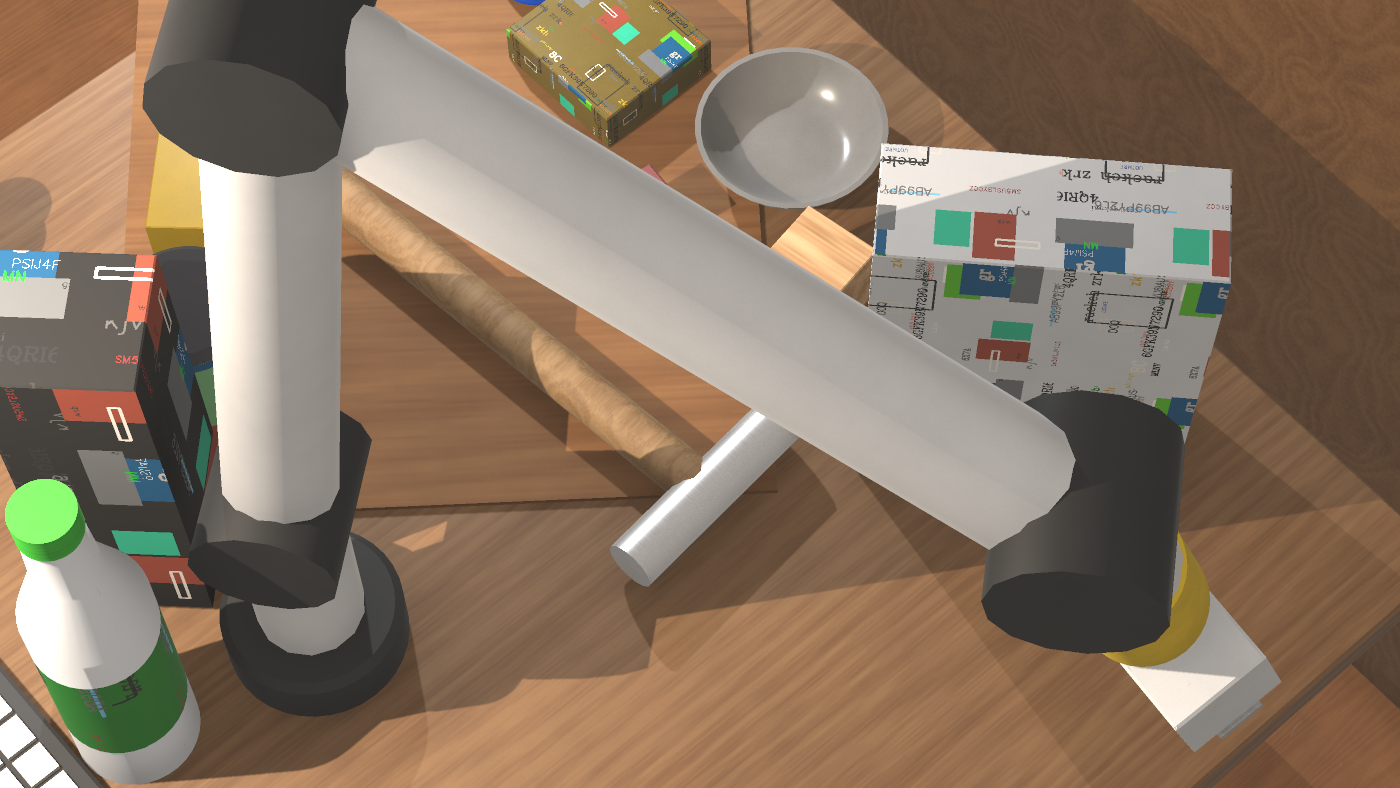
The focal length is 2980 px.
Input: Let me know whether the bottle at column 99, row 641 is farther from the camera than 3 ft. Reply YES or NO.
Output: YES.
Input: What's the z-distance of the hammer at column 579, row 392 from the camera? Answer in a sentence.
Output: The image puts the hammer at column 579, row 392 at a depth of 4.9 ft.
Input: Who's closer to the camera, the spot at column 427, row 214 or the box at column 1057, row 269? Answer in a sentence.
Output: Of the two, the spot at column 427, row 214 and the box at column 1057, row 269, the one nearest the camera is the spot at column 427, row 214.
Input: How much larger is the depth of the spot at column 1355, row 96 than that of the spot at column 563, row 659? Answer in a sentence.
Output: The depth offset of the spot at column 1355, row 96 relative to the spot at column 563, row 659 is 0.9 ft.
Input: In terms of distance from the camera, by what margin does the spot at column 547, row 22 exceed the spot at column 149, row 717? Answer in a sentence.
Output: The depth of the spot at column 547, row 22 exceeds that of the spot at column 149, row 717 by 0.8 ft.
